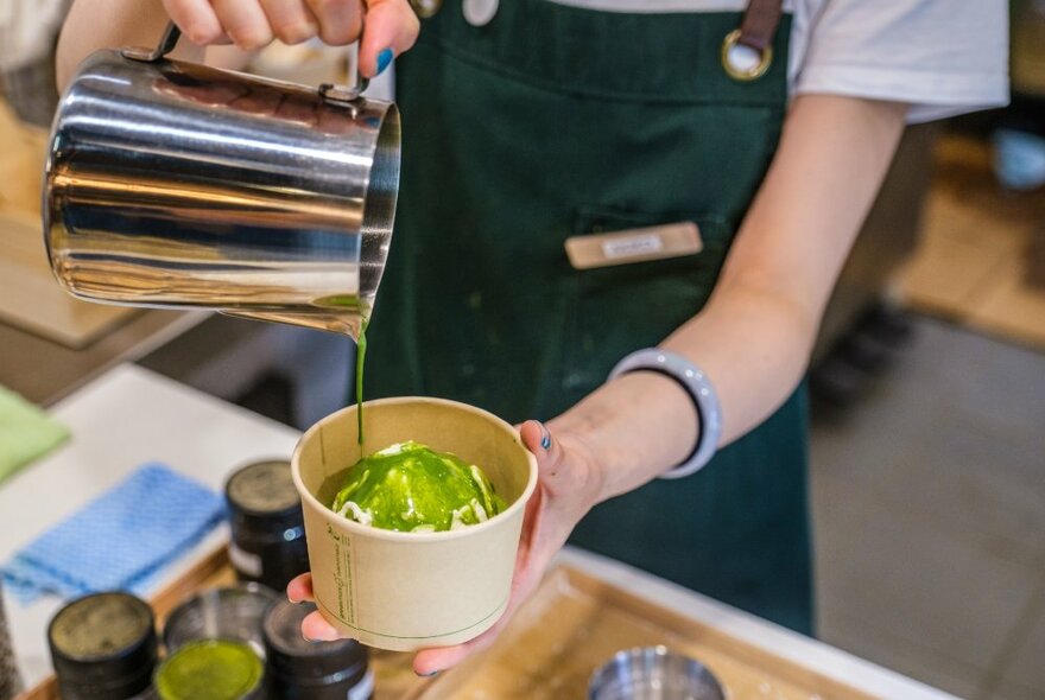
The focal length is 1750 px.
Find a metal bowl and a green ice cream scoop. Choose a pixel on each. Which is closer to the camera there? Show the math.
Metal bowl: at (220, 616), depth ≈ 86.9 cm
Green ice cream scoop: at (416, 490), depth ≈ 67.6 cm
Comparison: 67.6 < 86.9
Closer: green ice cream scoop
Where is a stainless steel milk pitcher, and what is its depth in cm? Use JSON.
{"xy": [221, 192], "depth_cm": 64.8}
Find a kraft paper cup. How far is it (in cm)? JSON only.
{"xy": [412, 564], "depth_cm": 65.1}
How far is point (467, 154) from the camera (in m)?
0.977
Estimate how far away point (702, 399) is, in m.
0.827
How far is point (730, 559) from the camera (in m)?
1.058
